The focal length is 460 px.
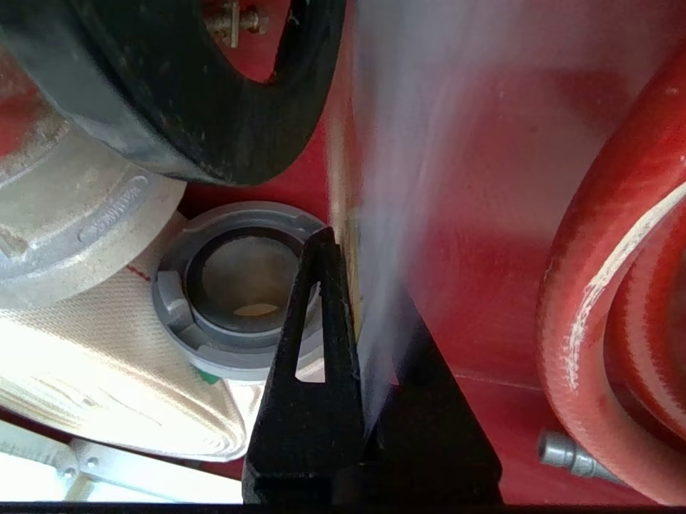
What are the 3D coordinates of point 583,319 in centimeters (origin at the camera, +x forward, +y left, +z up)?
(12.7, -6.3, -1.6)

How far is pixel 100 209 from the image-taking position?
0.154 metres

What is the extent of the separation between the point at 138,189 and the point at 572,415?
0.163 metres

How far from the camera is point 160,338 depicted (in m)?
0.253

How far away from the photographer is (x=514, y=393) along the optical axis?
421mm

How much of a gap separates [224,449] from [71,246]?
257 mm

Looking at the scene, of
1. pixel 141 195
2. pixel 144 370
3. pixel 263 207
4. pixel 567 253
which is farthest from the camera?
pixel 263 207

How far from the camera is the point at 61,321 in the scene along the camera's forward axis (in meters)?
0.211

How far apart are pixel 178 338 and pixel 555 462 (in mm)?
327

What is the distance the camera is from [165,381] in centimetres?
25.5

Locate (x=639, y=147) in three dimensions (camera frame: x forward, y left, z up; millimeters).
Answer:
(101, -61, 23)

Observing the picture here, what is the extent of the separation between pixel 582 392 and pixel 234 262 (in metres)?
0.192

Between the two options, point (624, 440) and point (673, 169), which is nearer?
point (673, 169)

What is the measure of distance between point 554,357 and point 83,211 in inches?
6.18

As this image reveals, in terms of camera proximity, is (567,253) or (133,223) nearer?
(567,253)

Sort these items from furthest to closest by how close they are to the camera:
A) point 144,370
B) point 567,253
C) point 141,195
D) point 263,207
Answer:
point 263,207 → point 144,370 → point 141,195 → point 567,253

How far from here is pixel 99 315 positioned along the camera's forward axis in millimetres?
227

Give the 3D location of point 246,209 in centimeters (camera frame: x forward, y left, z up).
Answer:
(28.2, 6.0, 2.9)

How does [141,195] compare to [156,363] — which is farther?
[156,363]

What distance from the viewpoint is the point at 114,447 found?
439 mm

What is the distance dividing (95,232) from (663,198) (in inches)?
6.31

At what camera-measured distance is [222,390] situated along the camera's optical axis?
30.6cm

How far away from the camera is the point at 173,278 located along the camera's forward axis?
0.829ft
